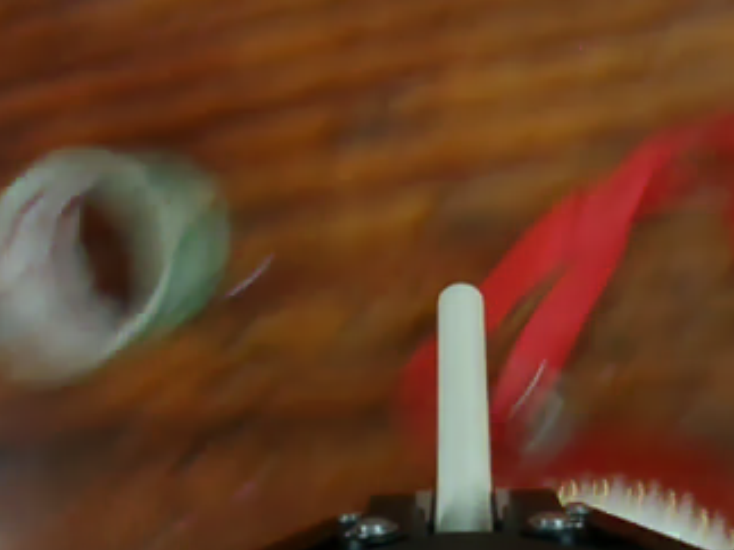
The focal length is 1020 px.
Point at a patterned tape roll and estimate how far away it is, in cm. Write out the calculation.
Pixel: (64, 326)
Edges: (50, 158), (141, 336)
Apparent size = √((141 − 50)² + (336 − 158)²) = 200 px
Actual size ≈ 9.5 cm
Depth = focal length × actual size ÷ apparent size = 1020 × 9.5 ÷ 200 = 48.5 cm
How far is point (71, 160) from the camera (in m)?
0.490
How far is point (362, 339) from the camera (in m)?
0.480
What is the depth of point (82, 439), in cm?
49.2
